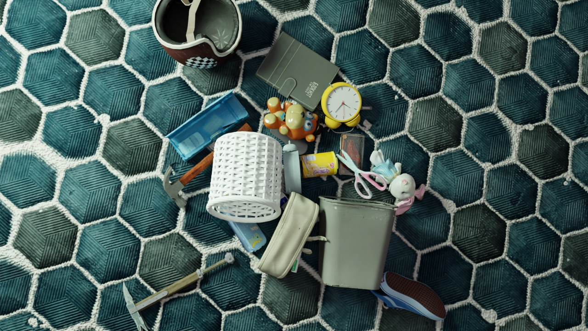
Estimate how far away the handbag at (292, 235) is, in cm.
112.9
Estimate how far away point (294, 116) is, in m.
1.158
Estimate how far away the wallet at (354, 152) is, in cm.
124.7
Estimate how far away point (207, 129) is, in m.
1.132
